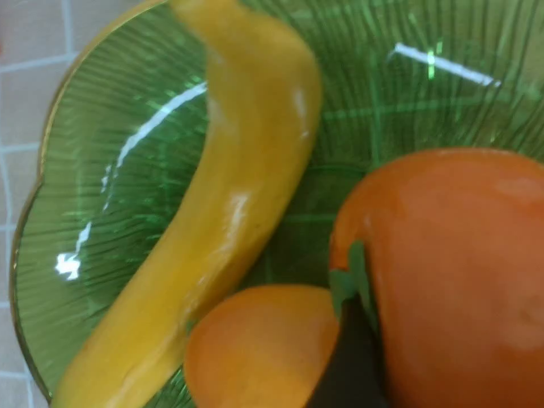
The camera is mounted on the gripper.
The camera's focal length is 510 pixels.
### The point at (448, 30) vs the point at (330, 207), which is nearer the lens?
the point at (448, 30)

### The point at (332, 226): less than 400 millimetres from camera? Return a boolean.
true

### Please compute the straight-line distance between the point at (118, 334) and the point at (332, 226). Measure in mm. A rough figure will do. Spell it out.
ninety-five millimetres

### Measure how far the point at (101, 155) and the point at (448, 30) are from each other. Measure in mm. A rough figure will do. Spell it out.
one hundred forty-five millimetres

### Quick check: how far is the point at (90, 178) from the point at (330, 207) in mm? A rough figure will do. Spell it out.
one hundred four millimetres

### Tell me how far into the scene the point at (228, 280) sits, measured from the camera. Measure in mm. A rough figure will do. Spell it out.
one hundred ninety-nine millimetres

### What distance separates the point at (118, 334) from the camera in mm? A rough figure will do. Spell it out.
two hundred four millimetres

